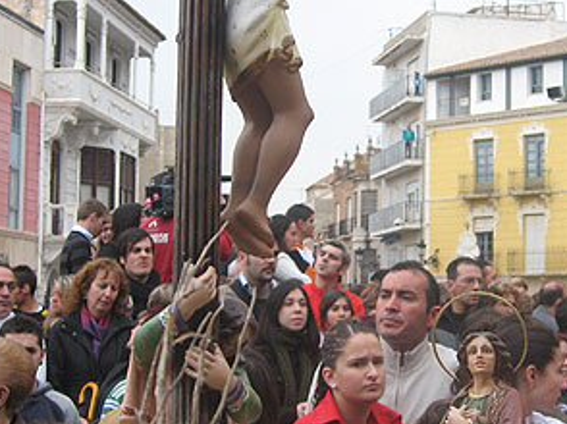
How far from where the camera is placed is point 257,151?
3.20 metres

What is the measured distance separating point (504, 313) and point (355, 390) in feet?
2.64

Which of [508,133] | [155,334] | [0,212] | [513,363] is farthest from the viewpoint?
[508,133]

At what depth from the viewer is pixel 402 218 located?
49.4m

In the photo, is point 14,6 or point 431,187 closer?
point 14,6

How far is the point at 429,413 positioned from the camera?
3.82 meters

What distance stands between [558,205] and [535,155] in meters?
2.41

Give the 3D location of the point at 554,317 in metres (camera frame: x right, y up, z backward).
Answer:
(2.15, -0.84, -8.52)

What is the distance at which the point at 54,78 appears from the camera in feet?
96.6

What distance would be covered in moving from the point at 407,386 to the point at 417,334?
25 cm

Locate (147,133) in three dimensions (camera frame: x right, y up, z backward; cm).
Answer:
(-422, 244, -3459)

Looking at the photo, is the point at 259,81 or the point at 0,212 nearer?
the point at 259,81

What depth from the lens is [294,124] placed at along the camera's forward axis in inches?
125

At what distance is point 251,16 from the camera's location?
3067 millimetres

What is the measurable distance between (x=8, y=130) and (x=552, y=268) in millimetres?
23637

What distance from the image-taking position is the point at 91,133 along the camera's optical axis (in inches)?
1230

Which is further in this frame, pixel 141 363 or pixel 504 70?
pixel 504 70

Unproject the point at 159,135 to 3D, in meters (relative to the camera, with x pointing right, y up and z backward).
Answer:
(-4.19, 2.59, -37.57)

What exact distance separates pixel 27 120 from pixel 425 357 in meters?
25.0

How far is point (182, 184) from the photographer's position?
117 inches

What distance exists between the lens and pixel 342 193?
61.8 meters

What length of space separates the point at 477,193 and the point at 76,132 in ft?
66.7

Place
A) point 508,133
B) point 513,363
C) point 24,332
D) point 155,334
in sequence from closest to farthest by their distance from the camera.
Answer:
point 155,334, point 513,363, point 24,332, point 508,133
